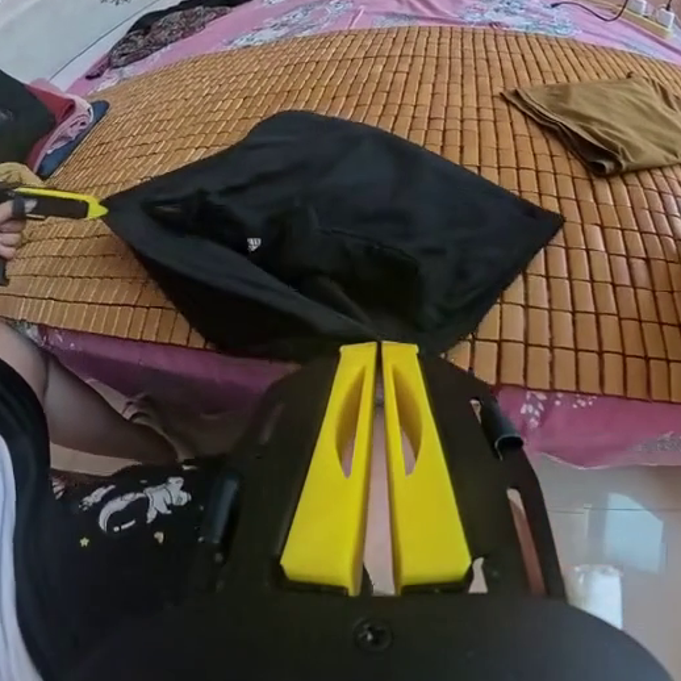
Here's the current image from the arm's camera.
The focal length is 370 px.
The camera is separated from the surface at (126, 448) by 712 mm.
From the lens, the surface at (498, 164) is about 388 mm away.
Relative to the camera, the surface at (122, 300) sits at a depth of 418 mm.
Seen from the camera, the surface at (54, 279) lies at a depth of 481 mm.
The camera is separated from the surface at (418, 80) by 513 mm.
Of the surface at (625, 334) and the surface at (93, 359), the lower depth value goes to the surface at (625, 334).
